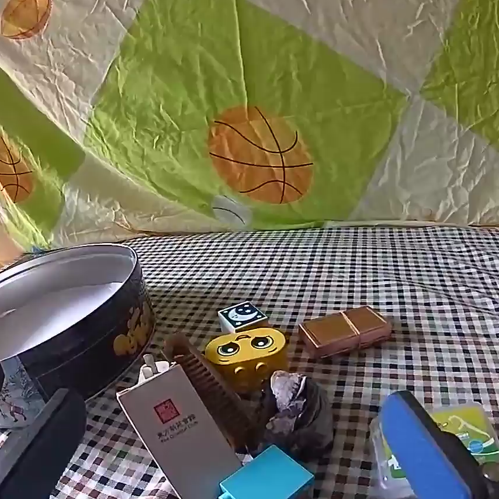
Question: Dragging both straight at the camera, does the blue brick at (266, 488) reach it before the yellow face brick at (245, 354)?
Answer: yes

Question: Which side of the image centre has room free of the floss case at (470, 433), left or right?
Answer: left

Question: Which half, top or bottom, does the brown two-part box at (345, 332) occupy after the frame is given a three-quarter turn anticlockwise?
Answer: bottom

